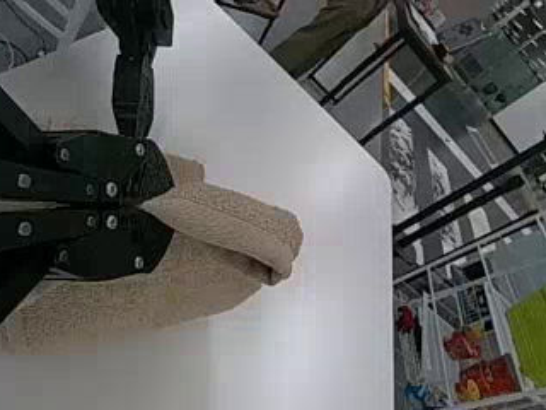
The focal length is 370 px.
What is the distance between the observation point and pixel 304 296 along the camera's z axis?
1.613 feet

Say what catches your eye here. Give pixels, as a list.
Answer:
- towel (232, 224)

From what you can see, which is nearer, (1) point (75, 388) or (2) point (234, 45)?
(1) point (75, 388)

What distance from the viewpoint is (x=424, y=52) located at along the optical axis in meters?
1.659

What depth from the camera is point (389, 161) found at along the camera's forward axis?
132.99 inches

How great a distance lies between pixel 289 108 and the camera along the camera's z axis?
0.744 meters

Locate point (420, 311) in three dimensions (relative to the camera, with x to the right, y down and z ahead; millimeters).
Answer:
(828, 598, 2016)

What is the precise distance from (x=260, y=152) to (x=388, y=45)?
1.442 meters

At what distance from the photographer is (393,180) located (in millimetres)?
3204

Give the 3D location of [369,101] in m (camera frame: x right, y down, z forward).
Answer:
(1.065, -1.138, 4.003)

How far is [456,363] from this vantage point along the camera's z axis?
1.486 m

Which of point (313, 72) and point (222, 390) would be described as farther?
point (313, 72)

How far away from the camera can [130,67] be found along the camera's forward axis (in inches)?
15.06

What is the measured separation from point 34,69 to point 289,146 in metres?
0.384

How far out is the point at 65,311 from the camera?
27.5 centimetres

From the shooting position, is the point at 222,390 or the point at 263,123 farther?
the point at 263,123

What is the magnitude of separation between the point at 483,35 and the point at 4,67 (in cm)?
211.6

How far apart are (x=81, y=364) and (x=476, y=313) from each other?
2534 mm
